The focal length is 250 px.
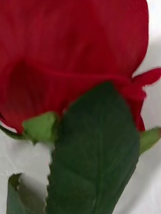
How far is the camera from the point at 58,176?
0.066 m

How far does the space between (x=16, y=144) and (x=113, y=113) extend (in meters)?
0.079

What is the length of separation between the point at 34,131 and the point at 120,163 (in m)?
0.026

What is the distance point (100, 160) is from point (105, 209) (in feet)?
0.067

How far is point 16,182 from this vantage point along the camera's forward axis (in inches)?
4.95

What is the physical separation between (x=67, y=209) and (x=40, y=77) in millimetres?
39

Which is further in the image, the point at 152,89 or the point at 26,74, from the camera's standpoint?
the point at 152,89

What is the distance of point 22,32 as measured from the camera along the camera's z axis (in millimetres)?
78

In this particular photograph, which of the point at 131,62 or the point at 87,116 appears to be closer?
the point at 87,116

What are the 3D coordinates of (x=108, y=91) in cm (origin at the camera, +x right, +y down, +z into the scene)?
(0.7, -0.4, 6.6)

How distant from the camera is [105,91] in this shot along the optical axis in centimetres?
6.6

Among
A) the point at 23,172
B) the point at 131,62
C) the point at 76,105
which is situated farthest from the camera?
the point at 23,172

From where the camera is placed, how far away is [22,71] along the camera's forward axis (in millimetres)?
75

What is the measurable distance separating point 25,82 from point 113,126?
0.099 ft

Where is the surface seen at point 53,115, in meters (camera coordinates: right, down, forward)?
(-0.007, 0.002, 0.064)

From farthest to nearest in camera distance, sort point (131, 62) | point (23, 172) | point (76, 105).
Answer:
point (23, 172) > point (131, 62) > point (76, 105)

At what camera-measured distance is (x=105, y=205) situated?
7.5 cm

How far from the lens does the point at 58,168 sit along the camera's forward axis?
0.215 ft

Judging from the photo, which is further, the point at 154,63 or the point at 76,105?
the point at 154,63

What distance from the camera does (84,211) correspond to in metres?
0.071

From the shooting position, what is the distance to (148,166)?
0.414 feet

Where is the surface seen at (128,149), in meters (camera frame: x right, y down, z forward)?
(0.014, 0.012, 0.071)

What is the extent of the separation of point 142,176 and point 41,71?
82mm
